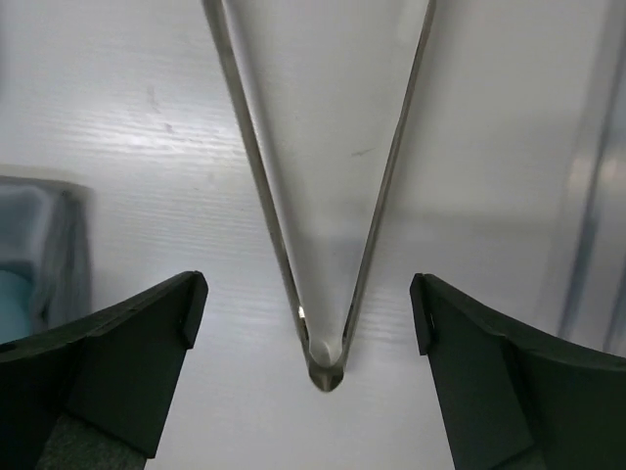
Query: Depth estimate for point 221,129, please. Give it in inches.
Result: Maybe 8.4 in.
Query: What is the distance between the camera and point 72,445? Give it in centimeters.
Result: The depth is 7.8 cm.
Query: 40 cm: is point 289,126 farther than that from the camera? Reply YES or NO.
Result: NO
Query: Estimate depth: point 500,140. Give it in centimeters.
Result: It's roughly 20.1 cm from the lens.
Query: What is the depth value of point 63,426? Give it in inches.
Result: It's roughly 2.9 in from the lens.
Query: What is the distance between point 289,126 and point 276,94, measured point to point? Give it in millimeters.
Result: The distance is about 18 mm.
